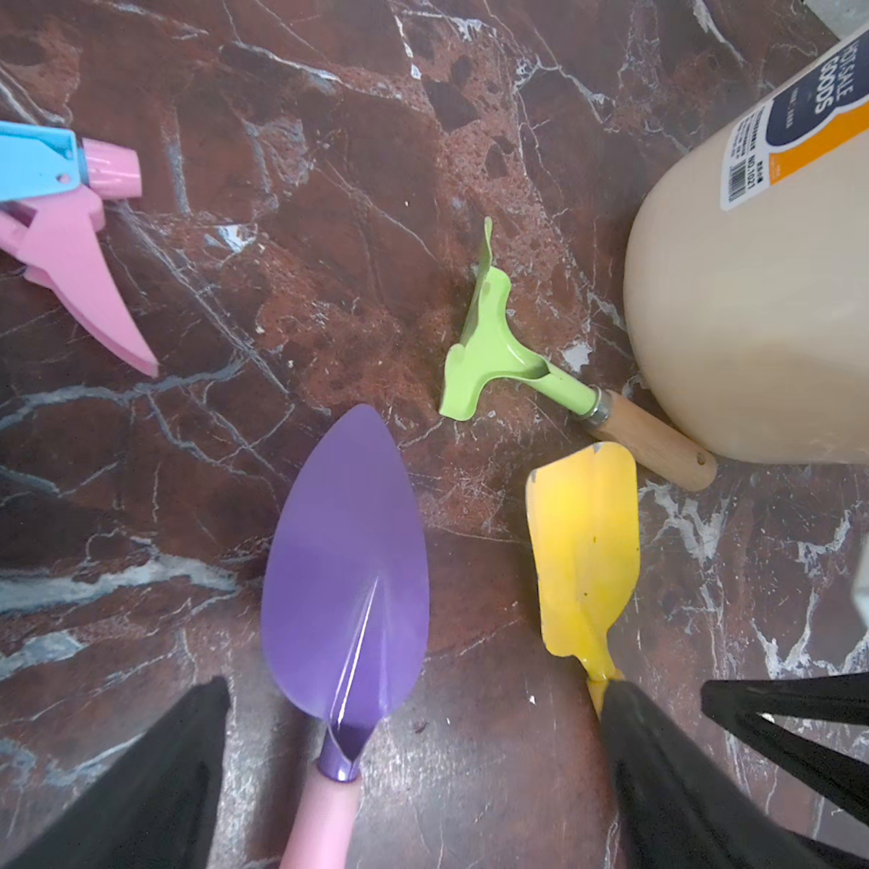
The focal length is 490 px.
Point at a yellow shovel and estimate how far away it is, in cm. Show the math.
Position in the image: (581, 493)
Opposite edges: (579, 451), (593, 702)
Apparent size = √((593 − 579)² + (702 − 451)²) = 251 px
Real size ≈ 11.1 cm
Depth = focal length × real size / apparent size = 490 × 11.1 / 251 = 21.7 cm
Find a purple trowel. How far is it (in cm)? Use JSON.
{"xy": [344, 607], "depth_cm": 15.5}
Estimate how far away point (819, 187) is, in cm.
17.8
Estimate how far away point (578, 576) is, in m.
0.232
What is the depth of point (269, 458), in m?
0.176
